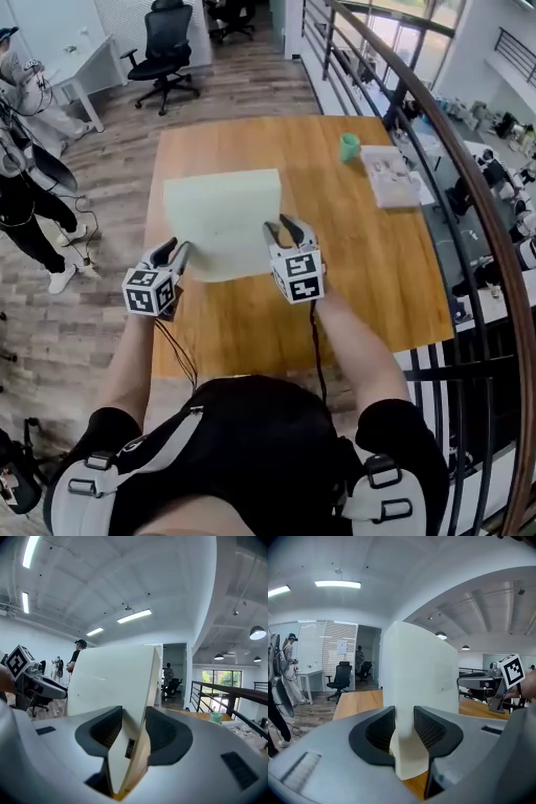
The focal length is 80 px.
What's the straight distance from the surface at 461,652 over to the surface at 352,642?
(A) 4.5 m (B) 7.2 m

(B) 7.2 m

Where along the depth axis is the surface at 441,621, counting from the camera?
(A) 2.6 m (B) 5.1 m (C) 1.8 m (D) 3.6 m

(D) 3.6 m

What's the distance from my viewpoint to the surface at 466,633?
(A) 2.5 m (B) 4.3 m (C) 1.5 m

(B) 4.3 m

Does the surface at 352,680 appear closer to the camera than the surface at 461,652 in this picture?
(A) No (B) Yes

(B) Yes

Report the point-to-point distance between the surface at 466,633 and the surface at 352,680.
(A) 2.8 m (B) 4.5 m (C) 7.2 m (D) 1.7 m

(C) 7.2 m

